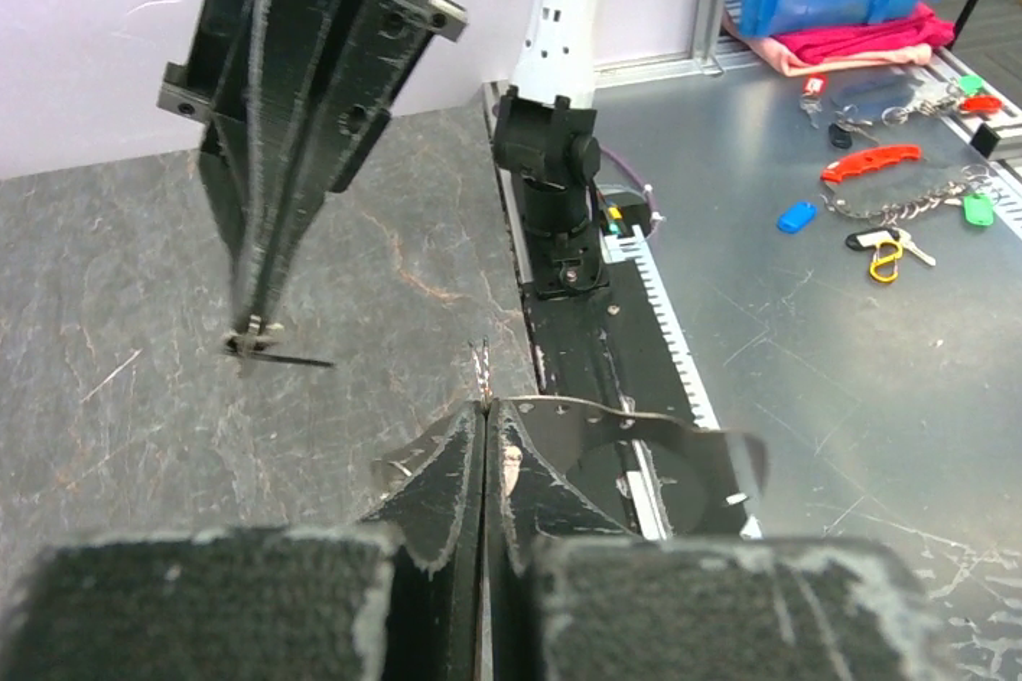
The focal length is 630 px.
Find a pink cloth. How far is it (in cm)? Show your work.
Position in the image: (819, 45)
Endpoints: (787, 46), (947, 22)
Size in the image = √((947 - 787)² + (46 - 22)²) = 162 px
Physical size ≈ 20.7 cm
Distance = focal length × physical size / size in the image = 630 × 20.7 / 162 = 80.5 cm
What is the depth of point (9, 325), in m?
0.636
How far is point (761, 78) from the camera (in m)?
0.789
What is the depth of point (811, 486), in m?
0.445
